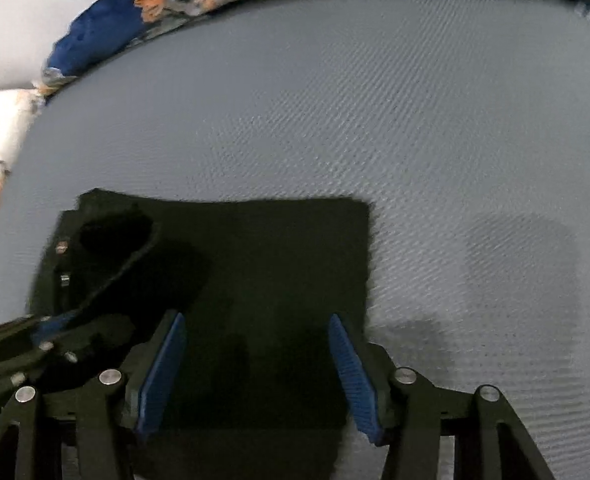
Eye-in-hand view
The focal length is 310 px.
Input: If I'm looking through this camera, how far away is the spot at pixel column 424, row 270? No need to be exact. Answer in a sentence.
Output: From where the picture was taken, the spot at pixel column 424, row 270 is about 17 cm away.
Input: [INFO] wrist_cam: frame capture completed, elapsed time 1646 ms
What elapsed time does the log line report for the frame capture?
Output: The log line reports an elapsed time of 1646 ms.
Input: Need depth of the spot at column 258, row 278 from the camera. No need to be exact. Answer in a sentence.
Output: Looking through the camera, the spot at column 258, row 278 is about 20 cm away.
Input: Can you see whether the grey mattress at column 432, row 123 or the spot at pixel column 464, row 234 is farther from the camera? Answer in a sentence.
Output: Of the grey mattress at column 432, row 123 and the spot at pixel column 464, row 234, the camera is farther from the grey mattress at column 432, row 123.
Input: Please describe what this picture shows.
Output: The picture shows a folded piece of black fabric lying on a grey textured surface, with black gripper fingers bearing blue pads in the foreground and a patterned cloth in the upper left corner.
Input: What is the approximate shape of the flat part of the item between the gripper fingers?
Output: Roughly rectangular
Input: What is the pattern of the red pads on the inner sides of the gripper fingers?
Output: The pads on the gripper fingers are blue rather than red, and they appear plain.
